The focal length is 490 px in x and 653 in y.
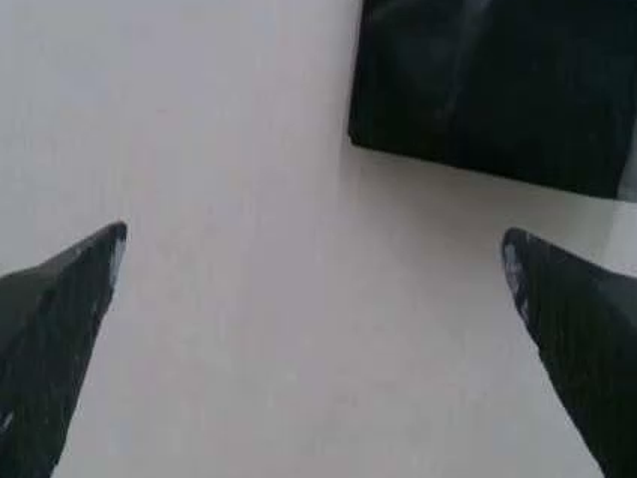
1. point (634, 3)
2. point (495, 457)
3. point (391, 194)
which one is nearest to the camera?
point (634, 3)

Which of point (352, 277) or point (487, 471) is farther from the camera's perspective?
point (487, 471)

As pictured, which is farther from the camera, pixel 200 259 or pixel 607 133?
pixel 200 259

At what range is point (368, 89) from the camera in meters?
0.430

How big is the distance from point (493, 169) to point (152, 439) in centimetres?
39.1

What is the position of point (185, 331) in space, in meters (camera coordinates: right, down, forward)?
(-0.133, 0.070, 0.481)

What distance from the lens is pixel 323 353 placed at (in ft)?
1.684

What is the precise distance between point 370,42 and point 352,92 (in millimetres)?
34

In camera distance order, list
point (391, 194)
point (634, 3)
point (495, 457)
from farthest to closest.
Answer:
point (495, 457) > point (391, 194) > point (634, 3)

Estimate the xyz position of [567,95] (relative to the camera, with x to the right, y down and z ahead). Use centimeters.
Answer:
(19.6, -8.5, 40.5)

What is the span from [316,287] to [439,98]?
0.584 feet

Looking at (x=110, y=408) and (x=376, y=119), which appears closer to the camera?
(x=376, y=119)

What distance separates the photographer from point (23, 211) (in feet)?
1.395

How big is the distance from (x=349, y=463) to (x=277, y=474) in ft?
0.268

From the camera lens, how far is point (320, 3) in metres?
0.426

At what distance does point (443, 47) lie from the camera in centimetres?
41.0

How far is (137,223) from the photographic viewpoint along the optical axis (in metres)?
0.446

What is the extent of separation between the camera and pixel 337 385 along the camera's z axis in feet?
1.725

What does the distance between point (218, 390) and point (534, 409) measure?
355 millimetres

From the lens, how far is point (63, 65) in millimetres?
402

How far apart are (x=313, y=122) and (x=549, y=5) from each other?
19.9 cm

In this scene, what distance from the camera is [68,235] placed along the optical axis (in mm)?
438

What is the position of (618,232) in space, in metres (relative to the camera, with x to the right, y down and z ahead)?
(0.308, -0.005, 0.531)
